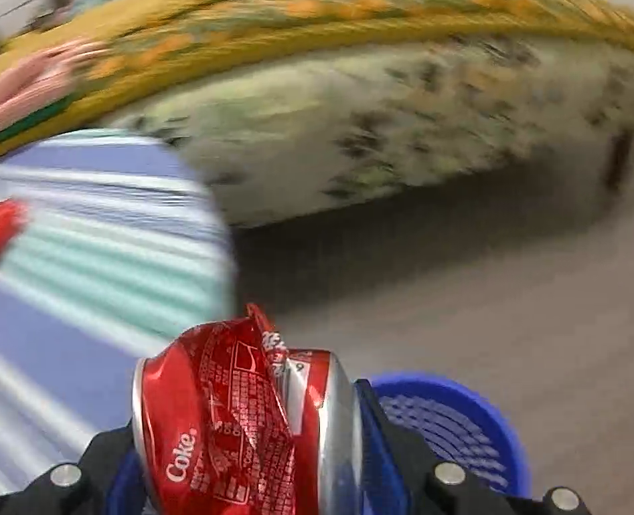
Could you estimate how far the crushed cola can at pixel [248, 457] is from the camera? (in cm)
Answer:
8.2 cm
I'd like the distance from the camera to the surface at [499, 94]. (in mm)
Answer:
611 mm
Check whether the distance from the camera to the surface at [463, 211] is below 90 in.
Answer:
yep
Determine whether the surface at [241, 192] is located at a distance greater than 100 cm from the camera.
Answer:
nope
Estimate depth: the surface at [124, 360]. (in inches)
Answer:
8.5 in
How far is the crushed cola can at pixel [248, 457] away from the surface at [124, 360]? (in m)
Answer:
0.166 m
